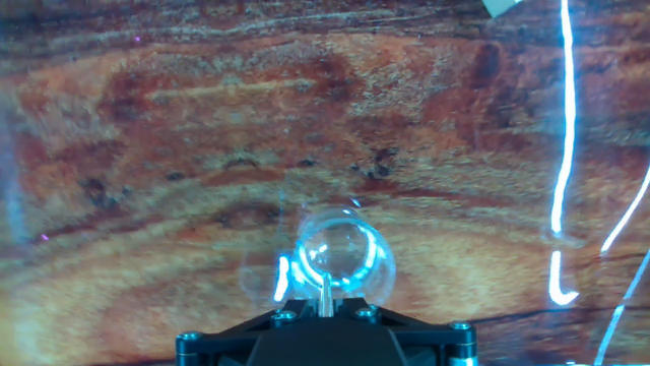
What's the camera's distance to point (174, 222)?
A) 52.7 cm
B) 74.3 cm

A)

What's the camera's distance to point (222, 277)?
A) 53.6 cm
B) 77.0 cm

A)

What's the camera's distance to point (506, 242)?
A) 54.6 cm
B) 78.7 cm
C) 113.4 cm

A)

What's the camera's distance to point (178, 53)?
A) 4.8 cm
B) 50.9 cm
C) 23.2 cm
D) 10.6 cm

B)

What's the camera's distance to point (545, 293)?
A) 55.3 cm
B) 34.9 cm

A)

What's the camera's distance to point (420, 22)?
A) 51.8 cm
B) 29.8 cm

A)

